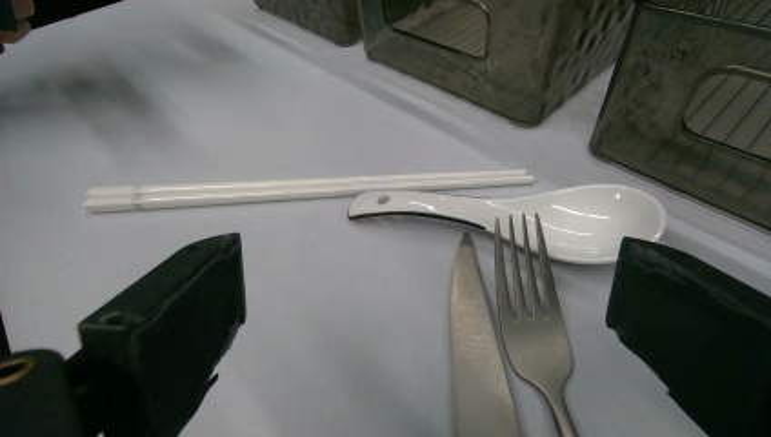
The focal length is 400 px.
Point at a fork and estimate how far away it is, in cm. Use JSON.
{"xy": [537, 343], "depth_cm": 14.5}
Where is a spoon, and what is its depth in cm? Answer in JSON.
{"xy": [593, 213], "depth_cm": 17.2}
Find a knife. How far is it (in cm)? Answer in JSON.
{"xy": [482, 405], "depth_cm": 13.4}
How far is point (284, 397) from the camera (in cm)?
14.6
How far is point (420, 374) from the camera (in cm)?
14.5
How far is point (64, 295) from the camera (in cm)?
19.0
